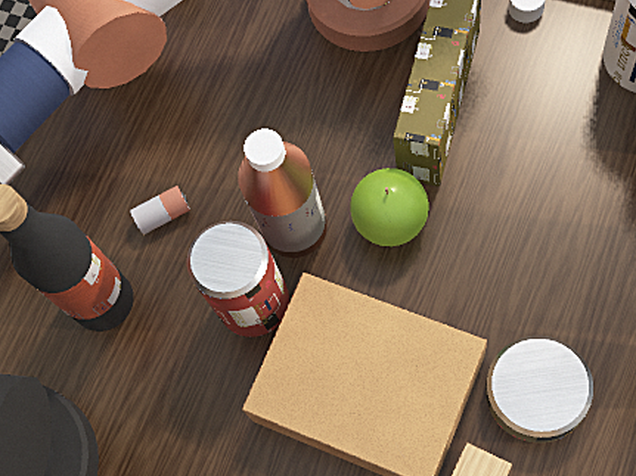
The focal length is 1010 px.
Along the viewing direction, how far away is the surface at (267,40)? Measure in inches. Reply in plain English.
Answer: Measured from the camera, the surface at (267,40) is 39.7 in away.
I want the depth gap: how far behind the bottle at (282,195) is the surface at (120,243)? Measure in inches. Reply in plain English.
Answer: Seen from the camera, the surface at (120,243) lies further off than the bottle at (282,195) by about 5.6 in.
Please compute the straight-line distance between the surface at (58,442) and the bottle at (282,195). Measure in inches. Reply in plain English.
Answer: The straight-line distance between the surface at (58,442) and the bottle at (282,195) is 11.3 in.
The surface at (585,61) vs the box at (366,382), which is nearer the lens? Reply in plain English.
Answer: In this photo, of the surface at (585,61) and the box at (366,382), the one closer to the camera is the box at (366,382).
